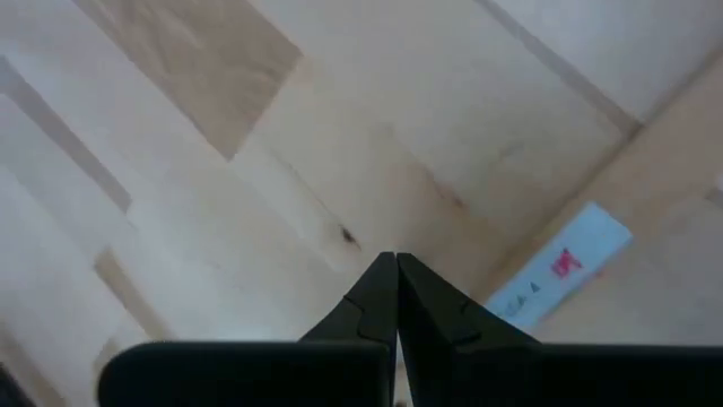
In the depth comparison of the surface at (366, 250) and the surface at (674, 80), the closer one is the surface at (674, 80).
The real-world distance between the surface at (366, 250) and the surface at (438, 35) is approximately 0.066 metres.
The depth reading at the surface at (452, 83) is 0.101 metres.
